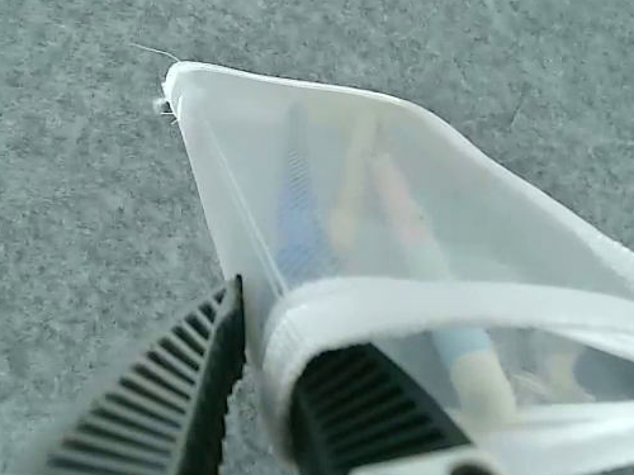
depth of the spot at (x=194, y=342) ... 10.6 cm
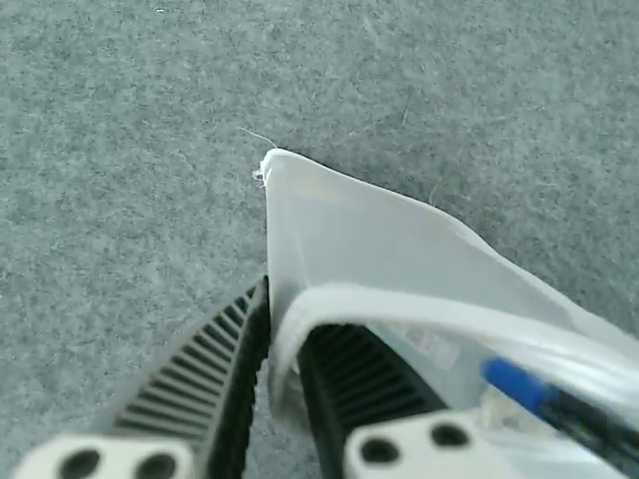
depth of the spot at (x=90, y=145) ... 27.5 cm
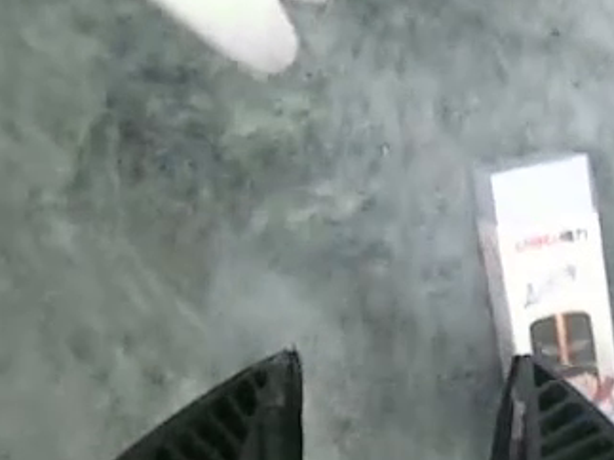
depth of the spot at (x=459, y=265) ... 14.7 cm
